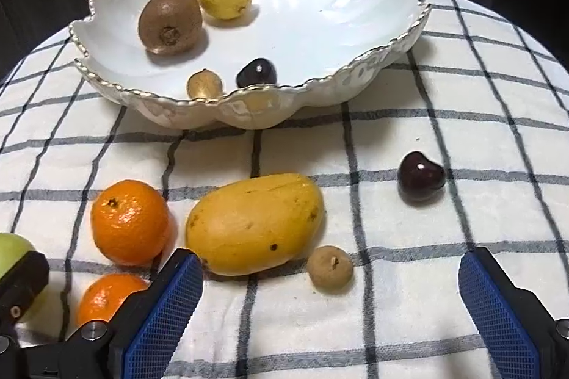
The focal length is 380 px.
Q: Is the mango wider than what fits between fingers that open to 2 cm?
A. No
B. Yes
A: B. Yes
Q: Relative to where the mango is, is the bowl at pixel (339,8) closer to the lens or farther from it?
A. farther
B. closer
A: A. farther
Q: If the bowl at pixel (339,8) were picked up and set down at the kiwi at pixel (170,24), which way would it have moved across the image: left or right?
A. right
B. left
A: B. left
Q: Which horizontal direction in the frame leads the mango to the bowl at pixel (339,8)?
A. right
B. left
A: A. right
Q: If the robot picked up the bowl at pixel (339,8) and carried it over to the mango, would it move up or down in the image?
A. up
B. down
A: B. down
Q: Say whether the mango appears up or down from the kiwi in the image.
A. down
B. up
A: A. down
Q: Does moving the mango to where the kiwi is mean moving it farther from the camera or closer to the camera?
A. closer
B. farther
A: B. farther
